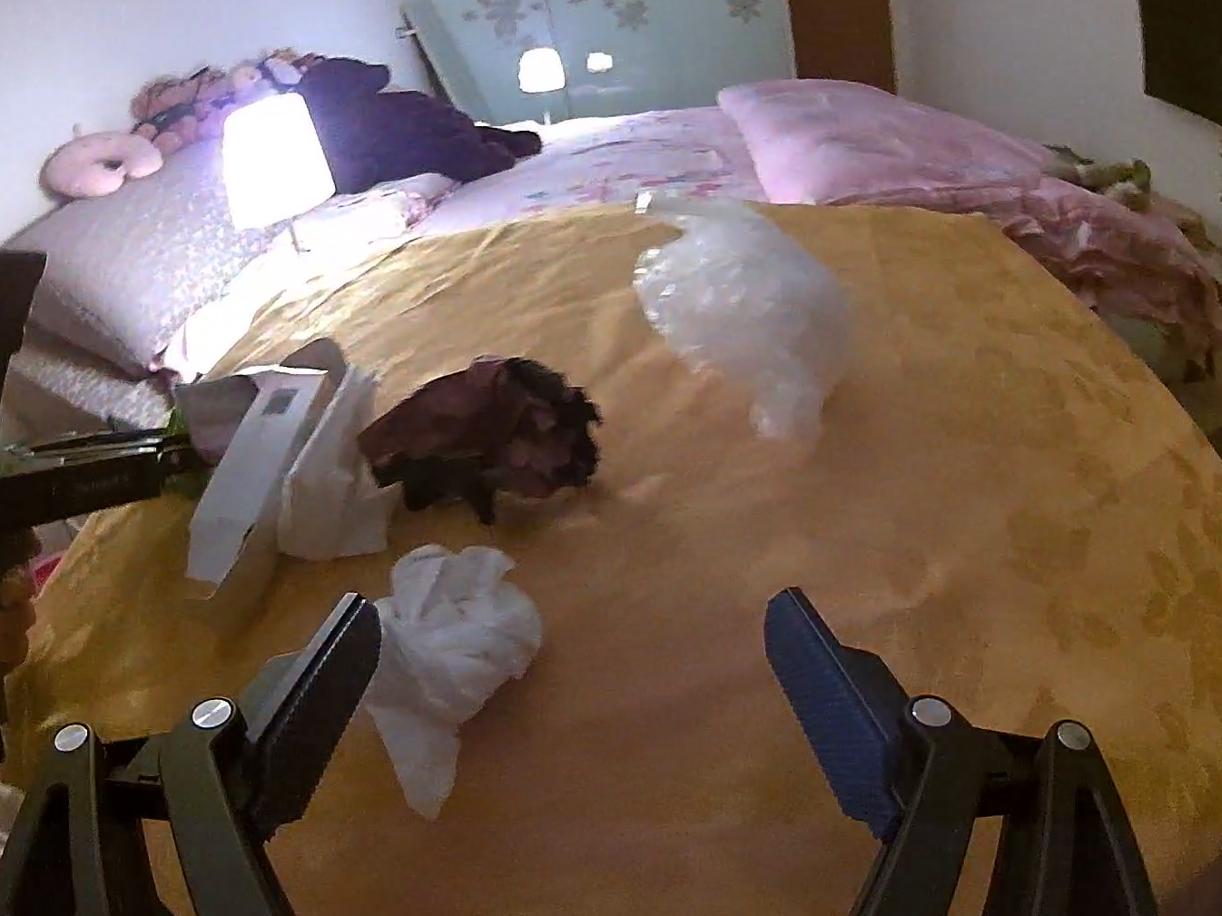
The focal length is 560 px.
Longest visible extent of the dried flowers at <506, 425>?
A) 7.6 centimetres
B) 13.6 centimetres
A)
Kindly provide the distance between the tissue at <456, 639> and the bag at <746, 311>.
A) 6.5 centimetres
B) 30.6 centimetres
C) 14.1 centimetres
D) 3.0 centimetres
C)
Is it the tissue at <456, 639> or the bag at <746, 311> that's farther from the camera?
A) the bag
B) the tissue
A)
